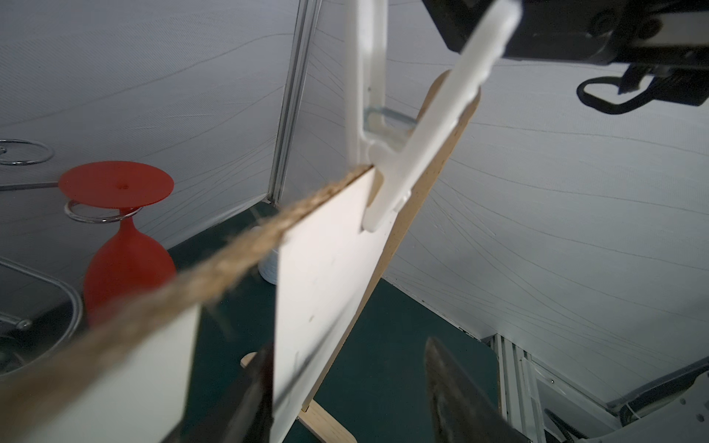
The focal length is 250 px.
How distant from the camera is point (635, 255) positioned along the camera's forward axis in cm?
45.7

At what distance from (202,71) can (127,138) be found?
0.151 meters

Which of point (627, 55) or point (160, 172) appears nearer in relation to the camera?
point (627, 55)

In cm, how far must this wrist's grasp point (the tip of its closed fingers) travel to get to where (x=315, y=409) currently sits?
37.2

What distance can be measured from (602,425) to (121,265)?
92.2 cm

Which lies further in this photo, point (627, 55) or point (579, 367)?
point (579, 367)

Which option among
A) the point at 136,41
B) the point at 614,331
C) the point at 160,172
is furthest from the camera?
the point at 614,331

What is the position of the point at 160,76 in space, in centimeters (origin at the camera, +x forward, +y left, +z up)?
(36.1, 27.7, 18.7)

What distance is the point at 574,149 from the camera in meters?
0.440

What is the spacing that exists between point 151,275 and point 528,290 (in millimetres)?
694

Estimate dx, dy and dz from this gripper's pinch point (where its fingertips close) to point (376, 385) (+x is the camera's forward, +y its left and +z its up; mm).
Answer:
(353, -46, -239)

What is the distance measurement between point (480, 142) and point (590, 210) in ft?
0.755

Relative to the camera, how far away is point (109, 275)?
0.776 ft

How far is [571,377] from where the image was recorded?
1.960ft

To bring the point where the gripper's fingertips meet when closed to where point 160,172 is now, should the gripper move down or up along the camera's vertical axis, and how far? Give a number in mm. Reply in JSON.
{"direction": "up", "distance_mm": 90}

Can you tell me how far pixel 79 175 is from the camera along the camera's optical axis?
0.690 feet

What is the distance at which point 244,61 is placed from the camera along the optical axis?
47.3cm

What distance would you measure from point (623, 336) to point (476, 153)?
1.546 feet

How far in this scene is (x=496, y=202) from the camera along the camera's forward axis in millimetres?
527

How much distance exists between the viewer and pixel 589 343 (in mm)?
549

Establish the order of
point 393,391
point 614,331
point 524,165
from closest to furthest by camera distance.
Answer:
point 393,391 < point 524,165 < point 614,331

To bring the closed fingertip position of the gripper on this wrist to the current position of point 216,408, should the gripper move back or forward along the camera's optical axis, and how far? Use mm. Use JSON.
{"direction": "back", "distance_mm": 36}

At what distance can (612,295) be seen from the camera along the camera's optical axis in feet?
1.631

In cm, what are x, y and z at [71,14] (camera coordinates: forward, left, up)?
(25.8, 29.3, 19.6)

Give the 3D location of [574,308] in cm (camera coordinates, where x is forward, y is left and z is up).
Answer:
(53.7, -48.5, -19.1)

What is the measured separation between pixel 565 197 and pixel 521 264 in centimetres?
16.0
